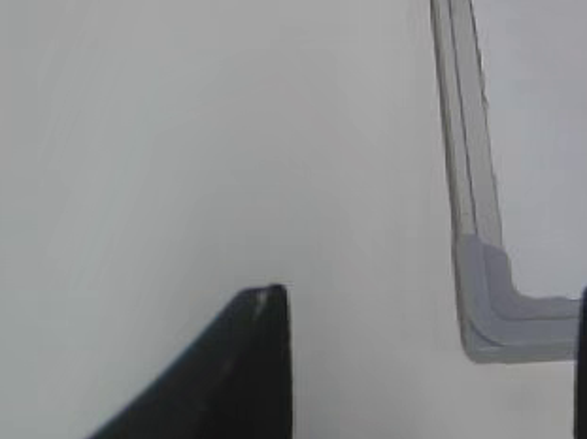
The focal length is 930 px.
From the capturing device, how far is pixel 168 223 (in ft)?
1.341

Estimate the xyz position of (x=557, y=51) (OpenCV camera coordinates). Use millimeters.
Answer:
(125, -79, 425)

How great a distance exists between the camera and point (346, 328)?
374 millimetres

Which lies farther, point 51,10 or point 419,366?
point 51,10

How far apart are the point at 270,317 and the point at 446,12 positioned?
1.192ft

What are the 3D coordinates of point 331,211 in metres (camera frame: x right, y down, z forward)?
(0.016, -0.003, 0.401)

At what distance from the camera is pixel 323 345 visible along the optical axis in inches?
14.62

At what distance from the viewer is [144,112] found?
1.446ft

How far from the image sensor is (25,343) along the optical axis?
389 millimetres

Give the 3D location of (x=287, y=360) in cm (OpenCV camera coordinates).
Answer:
(-0.1, 1.8, 12.4)

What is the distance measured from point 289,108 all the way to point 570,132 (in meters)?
0.129

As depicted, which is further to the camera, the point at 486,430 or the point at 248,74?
the point at 248,74

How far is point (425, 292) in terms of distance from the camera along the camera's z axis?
37.7cm

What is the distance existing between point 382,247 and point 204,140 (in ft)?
0.325

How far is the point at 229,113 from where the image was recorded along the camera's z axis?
1.425 feet

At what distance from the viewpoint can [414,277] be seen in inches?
14.99

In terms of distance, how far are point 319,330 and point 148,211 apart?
95 mm

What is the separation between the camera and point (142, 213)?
412mm

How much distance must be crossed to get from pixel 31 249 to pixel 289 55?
14.5 cm

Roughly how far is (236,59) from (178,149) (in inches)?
2.24
